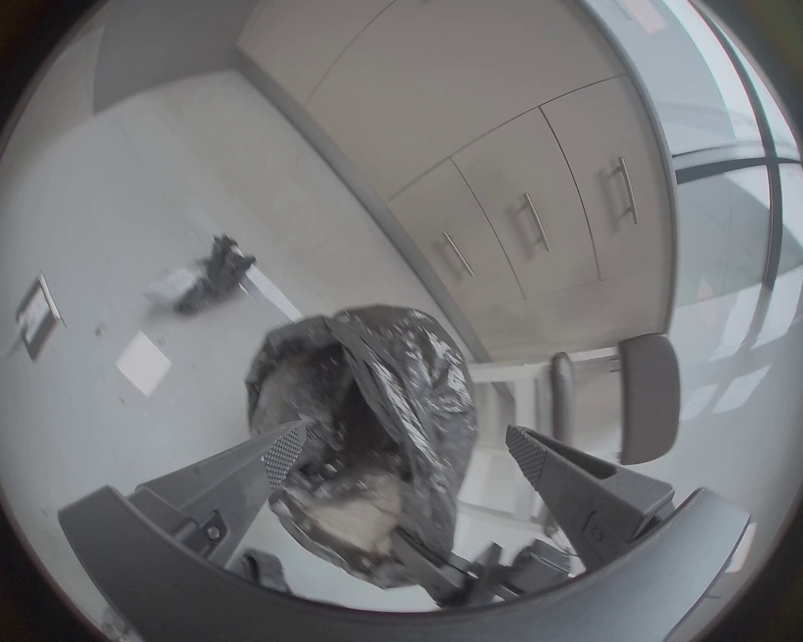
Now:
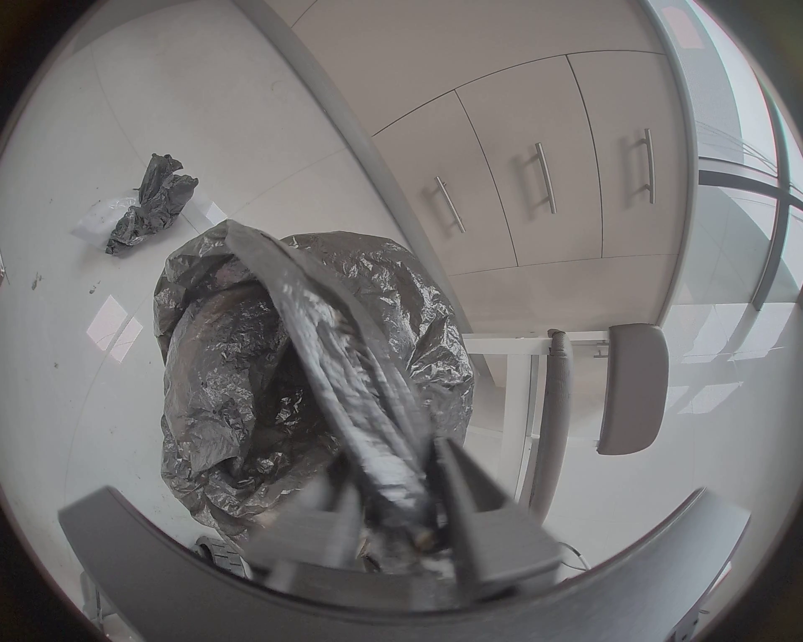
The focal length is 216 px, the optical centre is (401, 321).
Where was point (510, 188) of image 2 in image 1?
[508, 234]
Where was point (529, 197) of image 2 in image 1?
[525, 239]
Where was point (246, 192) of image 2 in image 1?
[289, 260]
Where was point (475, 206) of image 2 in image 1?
[480, 252]
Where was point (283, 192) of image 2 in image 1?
[318, 257]
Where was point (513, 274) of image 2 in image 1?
[522, 306]
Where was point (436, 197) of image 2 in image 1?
[446, 248]
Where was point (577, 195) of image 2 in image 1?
[567, 231]
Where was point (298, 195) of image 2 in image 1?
[330, 258]
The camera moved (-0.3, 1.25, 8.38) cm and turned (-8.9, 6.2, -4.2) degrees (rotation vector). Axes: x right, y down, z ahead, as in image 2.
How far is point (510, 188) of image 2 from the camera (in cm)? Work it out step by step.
Same point in image 1: (508, 234)
Lens distortion: too large to triangulate
Depth by eye ≈ 39.8 cm
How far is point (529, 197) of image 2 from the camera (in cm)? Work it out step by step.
Same point in image 1: (525, 239)
Lens distortion: too large to triangulate
Depth by eye ≈ 39.3 cm
